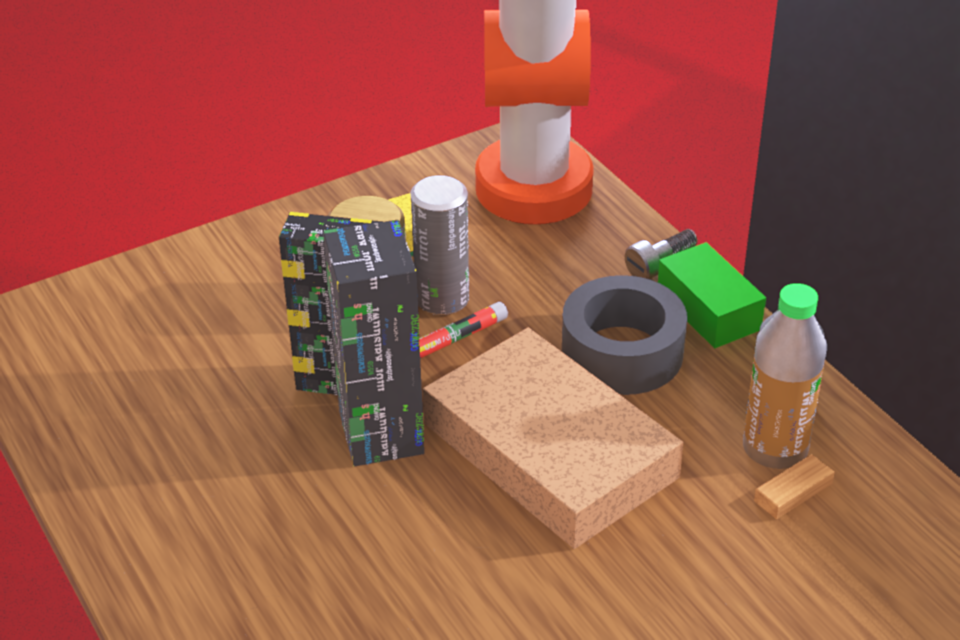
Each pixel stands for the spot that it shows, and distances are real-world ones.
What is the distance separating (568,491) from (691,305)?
0.292 m

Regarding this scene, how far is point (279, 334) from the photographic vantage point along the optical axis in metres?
1.555

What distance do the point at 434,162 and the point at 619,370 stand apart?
412 millimetres

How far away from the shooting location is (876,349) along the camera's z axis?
203.8 cm

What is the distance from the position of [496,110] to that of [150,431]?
5.535 feet

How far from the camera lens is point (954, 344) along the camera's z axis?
1.901 metres

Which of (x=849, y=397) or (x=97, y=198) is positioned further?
(x=97, y=198)

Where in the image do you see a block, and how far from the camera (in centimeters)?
(794, 486), 137.5 centimeters

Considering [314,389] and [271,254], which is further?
[271,254]

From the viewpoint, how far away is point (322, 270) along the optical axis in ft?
4.572

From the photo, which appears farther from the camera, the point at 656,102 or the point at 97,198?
the point at 656,102

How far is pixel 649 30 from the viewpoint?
325.1 cm

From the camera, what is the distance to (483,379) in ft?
4.718

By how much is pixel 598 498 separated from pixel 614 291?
0.267 m

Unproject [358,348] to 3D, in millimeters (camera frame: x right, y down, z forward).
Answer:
(-100, 23, 1332)

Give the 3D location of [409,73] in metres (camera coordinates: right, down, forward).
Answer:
(-0.137, -0.478, 3.137)

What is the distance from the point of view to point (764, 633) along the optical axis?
4.191 feet

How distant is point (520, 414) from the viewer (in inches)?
55.27
